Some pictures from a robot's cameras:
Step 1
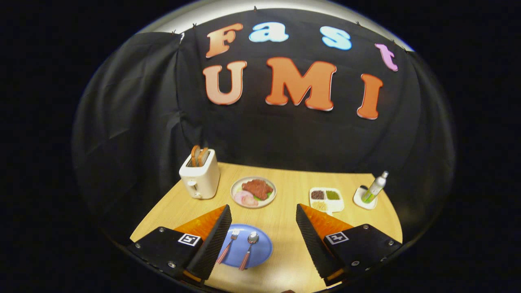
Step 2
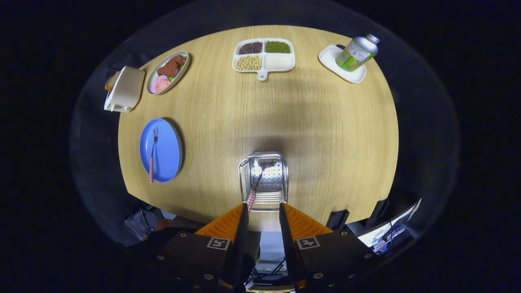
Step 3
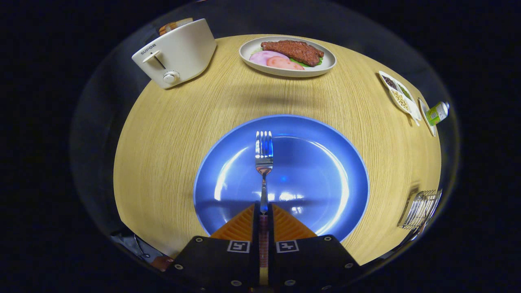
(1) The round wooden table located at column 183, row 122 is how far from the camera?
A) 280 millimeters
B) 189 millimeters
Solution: B
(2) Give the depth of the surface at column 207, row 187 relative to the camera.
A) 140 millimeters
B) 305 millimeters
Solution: A
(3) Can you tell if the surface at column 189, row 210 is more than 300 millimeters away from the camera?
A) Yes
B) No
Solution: B
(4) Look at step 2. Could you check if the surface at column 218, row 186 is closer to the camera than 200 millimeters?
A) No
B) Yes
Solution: A
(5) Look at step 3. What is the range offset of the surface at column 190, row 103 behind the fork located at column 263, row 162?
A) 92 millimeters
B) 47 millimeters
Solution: B
